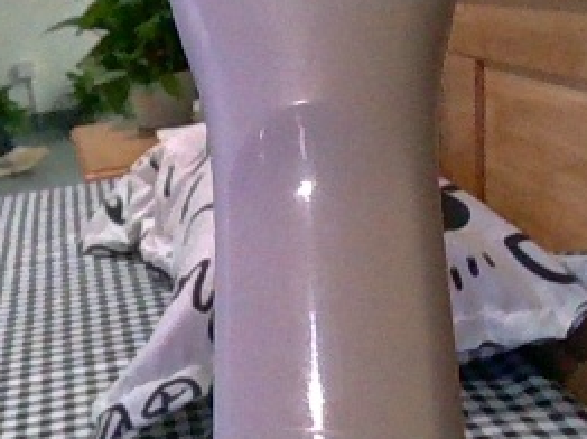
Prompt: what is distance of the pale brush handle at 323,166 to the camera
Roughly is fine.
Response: about 9 cm

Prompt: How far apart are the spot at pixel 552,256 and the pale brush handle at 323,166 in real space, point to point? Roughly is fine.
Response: about 67 cm

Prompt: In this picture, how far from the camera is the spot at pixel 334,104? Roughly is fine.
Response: about 9 cm

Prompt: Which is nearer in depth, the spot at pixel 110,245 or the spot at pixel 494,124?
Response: the spot at pixel 494,124

